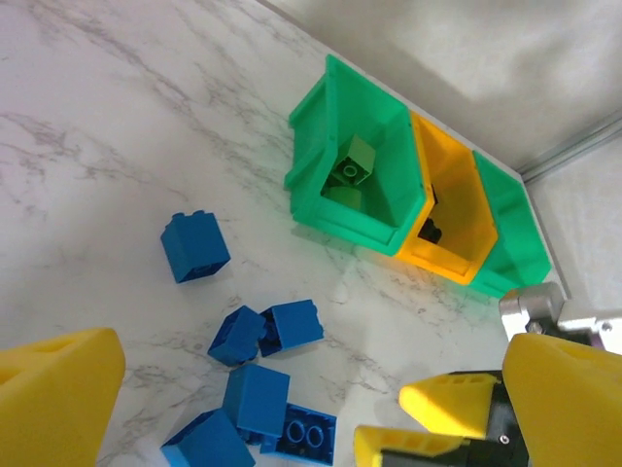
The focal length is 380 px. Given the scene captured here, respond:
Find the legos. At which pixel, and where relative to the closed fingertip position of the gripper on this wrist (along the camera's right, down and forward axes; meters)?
(255, 394), offset (-0.035, 0.073, 0.143)

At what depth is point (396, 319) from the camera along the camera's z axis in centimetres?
39.1

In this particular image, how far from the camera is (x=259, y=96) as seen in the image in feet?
1.389

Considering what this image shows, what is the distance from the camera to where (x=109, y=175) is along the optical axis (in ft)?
0.918

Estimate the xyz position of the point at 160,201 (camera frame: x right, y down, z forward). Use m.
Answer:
(-0.116, -0.023, 0.295)

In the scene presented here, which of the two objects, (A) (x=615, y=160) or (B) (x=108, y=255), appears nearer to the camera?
(B) (x=108, y=255)

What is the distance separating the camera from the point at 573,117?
735mm

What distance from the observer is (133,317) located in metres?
0.247

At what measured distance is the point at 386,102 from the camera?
0.436 m

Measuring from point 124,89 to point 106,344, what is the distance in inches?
11.76

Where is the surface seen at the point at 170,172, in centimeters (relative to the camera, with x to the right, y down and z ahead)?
(-11.5, -4.9, 31.2)

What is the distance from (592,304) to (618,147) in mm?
308

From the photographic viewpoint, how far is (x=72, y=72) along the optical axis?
30.0 centimetres

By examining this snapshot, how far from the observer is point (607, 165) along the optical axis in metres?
0.736

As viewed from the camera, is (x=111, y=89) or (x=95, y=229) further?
(x=111, y=89)

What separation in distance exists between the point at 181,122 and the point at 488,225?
1.145 feet

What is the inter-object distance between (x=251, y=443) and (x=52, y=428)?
0.201 m
